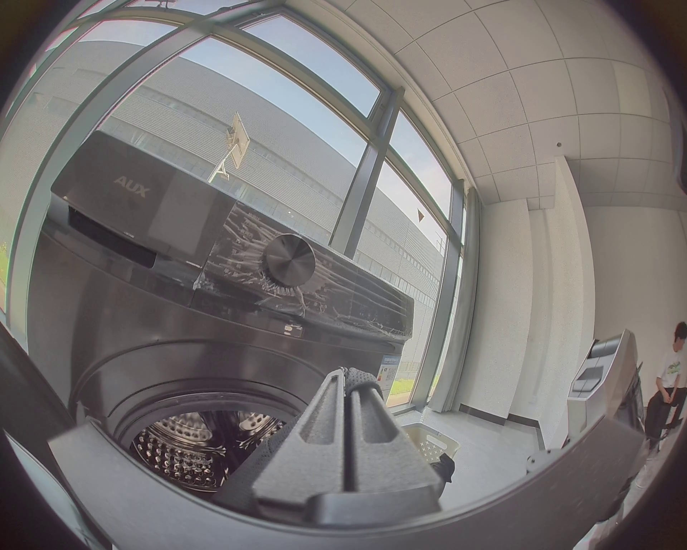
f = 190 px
In camera coordinates, pixel column 429, row 360 has a depth of 176.0 centimetres.
Seen from the camera, of pixel column 226, row 236 and pixel column 184, row 274 the further one is pixel column 226, row 236.
A string stretched from pixel column 429, row 360 to pixel column 226, row 236 would measure 211.9 centimetres.
